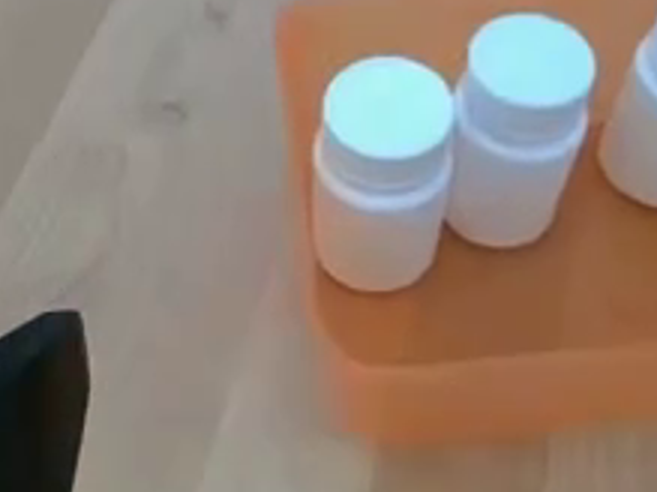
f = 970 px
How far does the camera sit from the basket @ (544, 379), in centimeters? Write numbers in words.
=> Twenty-six centimetres.
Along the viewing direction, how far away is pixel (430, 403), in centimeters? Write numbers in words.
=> Twenty-seven centimetres.
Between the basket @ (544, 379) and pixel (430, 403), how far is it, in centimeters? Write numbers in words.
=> Three centimetres.
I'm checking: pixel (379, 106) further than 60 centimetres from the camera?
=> No.
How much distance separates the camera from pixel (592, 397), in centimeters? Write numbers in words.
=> Twenty-seven centimetres.
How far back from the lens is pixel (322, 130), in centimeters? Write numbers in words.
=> Twenty-six centimetres.
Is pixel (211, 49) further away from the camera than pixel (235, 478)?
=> Yes.
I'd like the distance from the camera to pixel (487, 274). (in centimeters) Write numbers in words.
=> Thirty-one centimetres.
